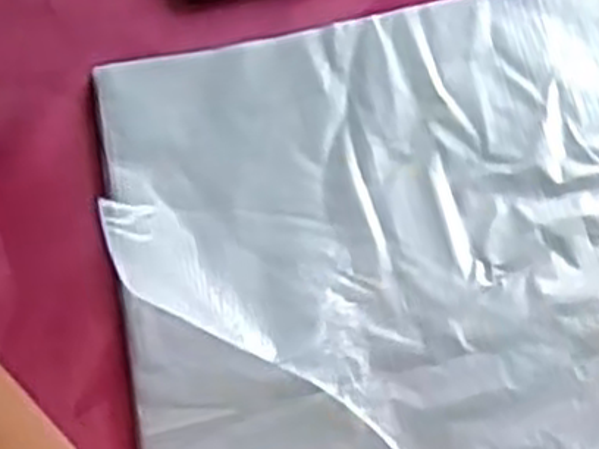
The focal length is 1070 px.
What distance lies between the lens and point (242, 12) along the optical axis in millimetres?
485

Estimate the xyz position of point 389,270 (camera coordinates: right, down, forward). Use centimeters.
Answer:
(3.6, 1.8, 41.3)

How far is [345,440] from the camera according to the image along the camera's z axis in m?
0.375

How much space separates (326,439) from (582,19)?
22.2cm

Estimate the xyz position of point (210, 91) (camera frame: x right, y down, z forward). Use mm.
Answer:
(-36, -57, 465)

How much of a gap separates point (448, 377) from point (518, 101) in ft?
0.420

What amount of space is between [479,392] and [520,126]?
120mm

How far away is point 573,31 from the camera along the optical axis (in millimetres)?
463

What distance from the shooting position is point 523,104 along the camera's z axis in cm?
44.2

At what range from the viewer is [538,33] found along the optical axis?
462mm

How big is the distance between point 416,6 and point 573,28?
0.071 meters

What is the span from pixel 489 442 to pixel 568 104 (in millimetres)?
153

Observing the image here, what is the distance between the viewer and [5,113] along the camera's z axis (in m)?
0.490

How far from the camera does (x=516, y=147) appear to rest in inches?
17.00

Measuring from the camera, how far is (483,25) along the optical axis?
46.8 centimetres

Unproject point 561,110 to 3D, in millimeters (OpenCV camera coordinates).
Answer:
(111, -48, 440)

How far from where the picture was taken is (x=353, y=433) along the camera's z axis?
0.376m
